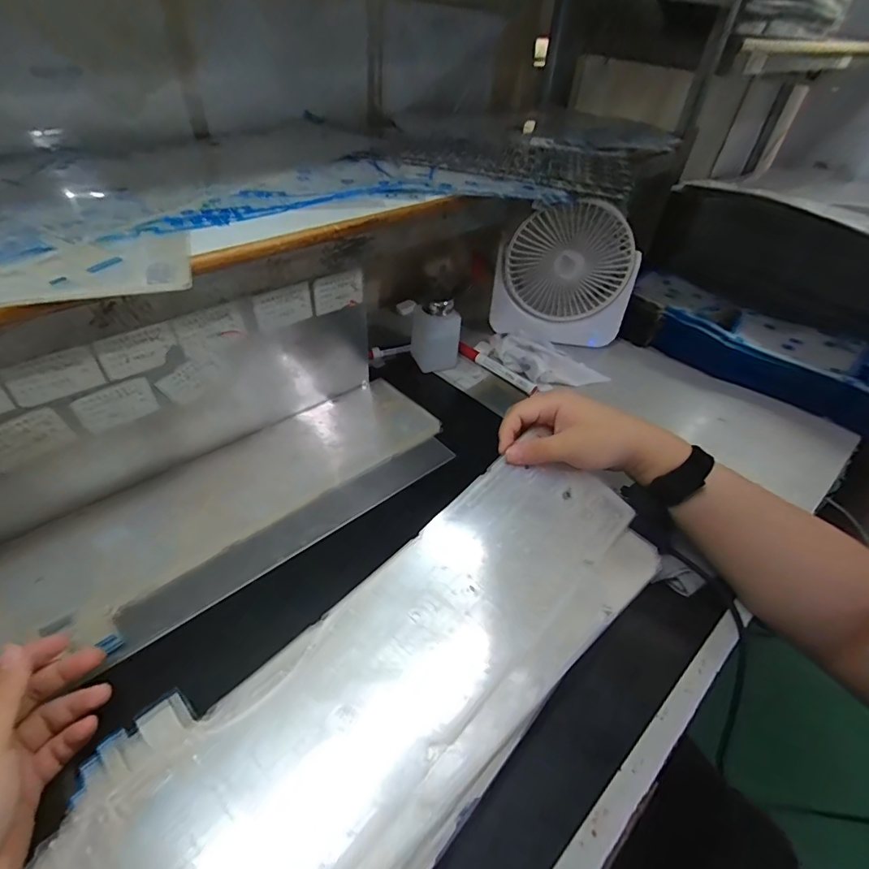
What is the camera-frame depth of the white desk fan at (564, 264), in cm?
66.6
